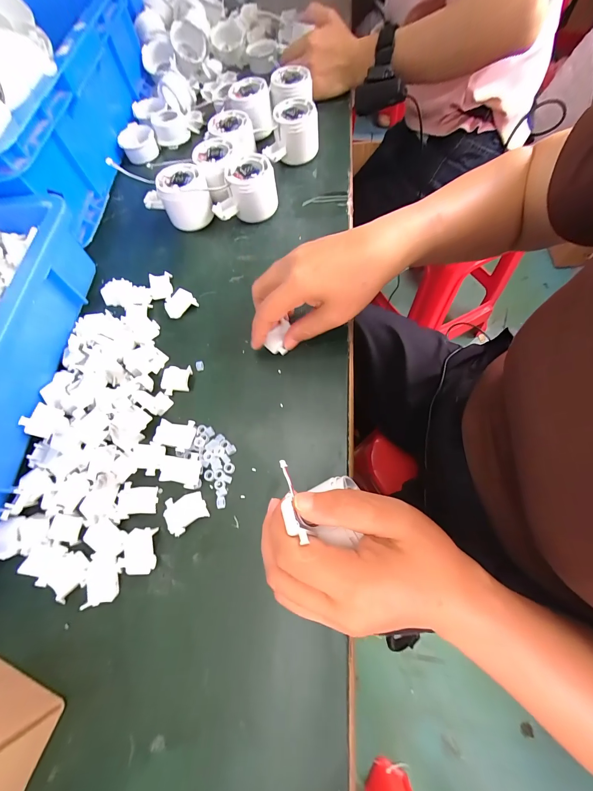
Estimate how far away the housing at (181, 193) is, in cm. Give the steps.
Edges: (184, 162), (184, 231)
Physical size ≈ 8.5 cm
Apparent size = 231 - 162 = 69 px
Focal length ≈ 300 px
Depth = focal length × physical size / apparent size = 300 × 8.5 / 69 = 37.0 cm
